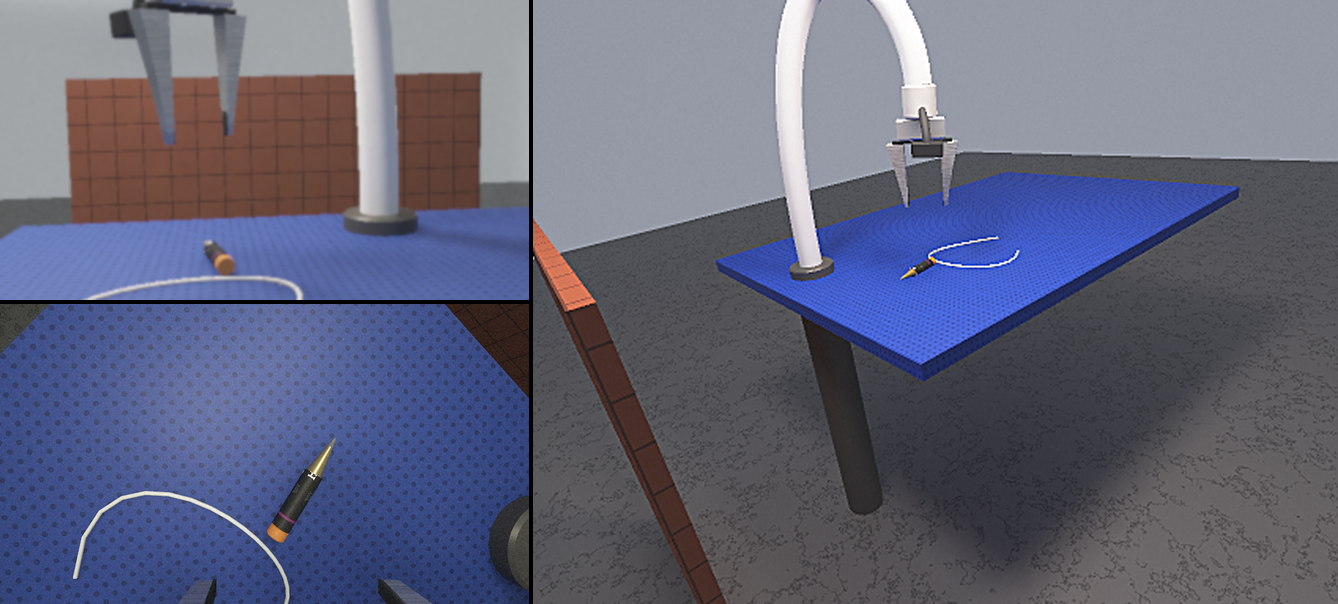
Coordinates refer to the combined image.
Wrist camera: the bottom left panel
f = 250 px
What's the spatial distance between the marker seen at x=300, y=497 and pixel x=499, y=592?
22.3 cm.
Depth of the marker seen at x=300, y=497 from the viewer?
20.3 cm.
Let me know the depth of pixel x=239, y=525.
21.4 cm.
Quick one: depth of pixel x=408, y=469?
22.6 cm.
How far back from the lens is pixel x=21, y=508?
20.4 cm.
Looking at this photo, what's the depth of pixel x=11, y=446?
20.1 cm.
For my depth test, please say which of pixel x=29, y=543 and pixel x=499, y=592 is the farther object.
Pixel x=499, y=592.
